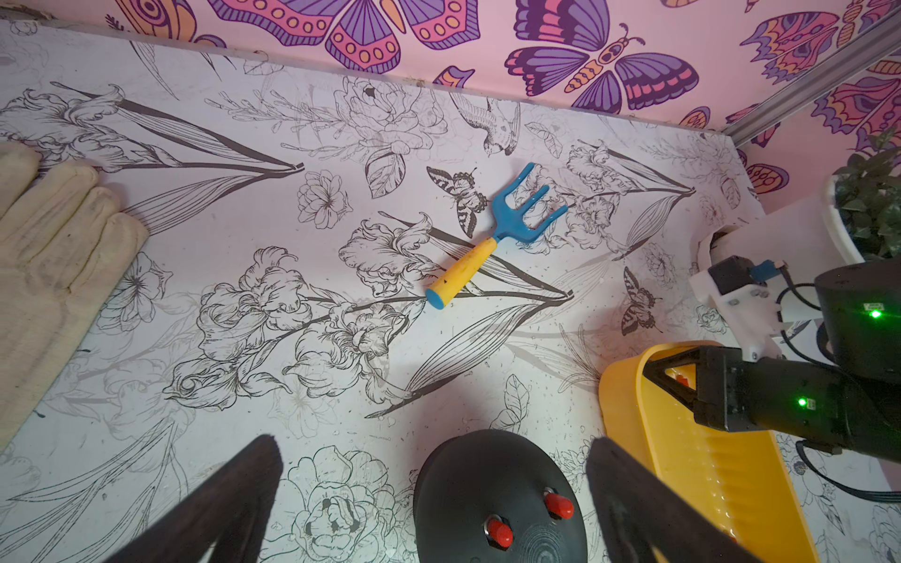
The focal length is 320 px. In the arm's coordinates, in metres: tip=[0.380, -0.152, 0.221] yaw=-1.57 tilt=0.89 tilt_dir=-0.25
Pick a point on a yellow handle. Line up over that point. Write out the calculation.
Yellow handle: pixel (487, 243)
Where the gripper would land: (366, 428)
Error right in the image: about 0.117 m
Error up in the image: about 0.178 m
Image right, in the arm's axes = (cos(yaw), sin(yaw)) = (cos(-1.57), sin(-1.57)) = (0.001, -1.000)
Image up, in the arm's axes = (-sin(yaw), cos(yaw)) = (1.000, 0.001)
Move = error right * image right + error up * image up = 0.117 * (0.001, -1.000) + 0.178 * (1.000, 0.001) = (0.178, -0.117) m
Goal = tip + move = (0.380, -0.152) + (0.178, -0.117) = (0.558, -0.269) m
Distance to move = sqrt(0.178^2 + (-0.117)^2) = 0.213 m
Lined up before moving (within 0.02 m)? 0.213 >= 0.02, so no
